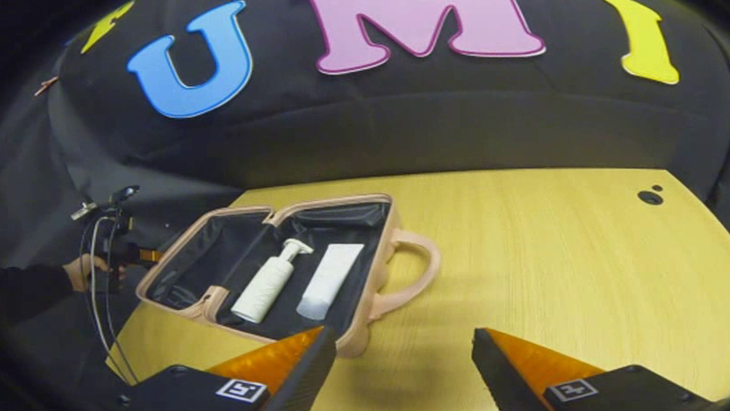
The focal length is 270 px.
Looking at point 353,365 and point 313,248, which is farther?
point 313,248

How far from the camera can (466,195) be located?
484 mm

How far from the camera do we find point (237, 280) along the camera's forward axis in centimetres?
37.3

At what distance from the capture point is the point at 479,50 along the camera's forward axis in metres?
0.343

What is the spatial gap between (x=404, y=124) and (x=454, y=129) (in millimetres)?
95

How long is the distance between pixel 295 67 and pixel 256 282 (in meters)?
0.429

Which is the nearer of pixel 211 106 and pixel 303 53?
pixel 303 53

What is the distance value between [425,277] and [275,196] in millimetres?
510

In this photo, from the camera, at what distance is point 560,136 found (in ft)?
1.375

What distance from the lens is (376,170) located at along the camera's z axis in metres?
0.607

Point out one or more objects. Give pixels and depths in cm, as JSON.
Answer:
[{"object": "white pump bottle", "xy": [268, 282], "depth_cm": 35.9}, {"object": "pink suitcase", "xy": [368, 308], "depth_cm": 28.3}, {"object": "wooden table", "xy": [584, 275], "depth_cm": 25.9}, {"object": "white tube", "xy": [330, 279], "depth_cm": 35.2}]

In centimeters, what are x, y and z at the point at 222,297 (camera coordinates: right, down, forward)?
(-22.0, 14.4, 34.2)

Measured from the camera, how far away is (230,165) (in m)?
0.669

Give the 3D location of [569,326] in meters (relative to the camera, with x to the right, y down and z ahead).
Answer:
(0.228, 0.146, 0.207)

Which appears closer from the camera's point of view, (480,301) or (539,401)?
(539,401)

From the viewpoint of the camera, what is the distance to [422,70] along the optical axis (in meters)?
0.402

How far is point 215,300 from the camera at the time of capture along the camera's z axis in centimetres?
33.3

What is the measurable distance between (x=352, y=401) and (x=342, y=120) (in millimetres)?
522
